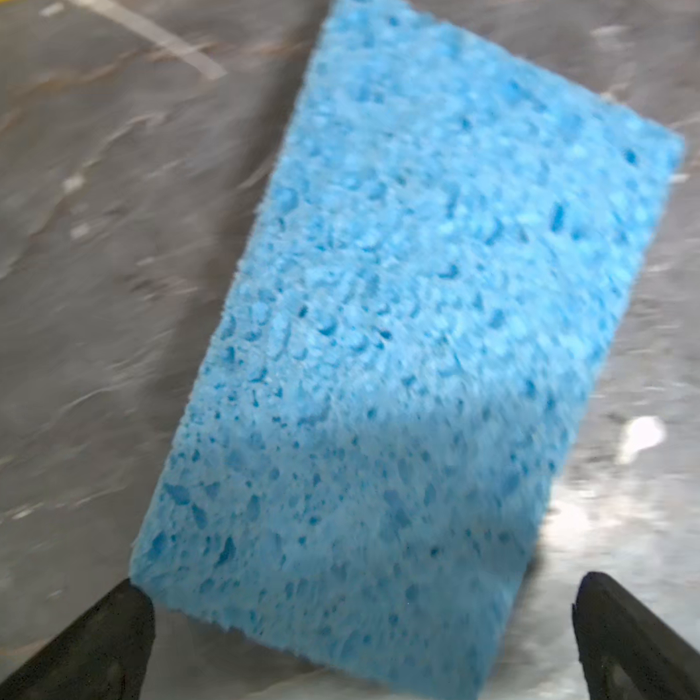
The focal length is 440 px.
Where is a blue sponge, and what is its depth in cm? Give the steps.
Position in the image: (461, 207)
Opposite edges: (234, 282), (581, 412)
Span in pixels = sqrt((581 - 234)^2 + (412 - 282)^2) = 371 px
True span: about 7.3 cm
Depth = focal length * true span / span in pixels = 440 * 7.3 / 371 = 8.7 cm
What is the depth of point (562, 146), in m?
0.088
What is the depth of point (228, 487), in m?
0.085
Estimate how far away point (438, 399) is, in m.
0.087
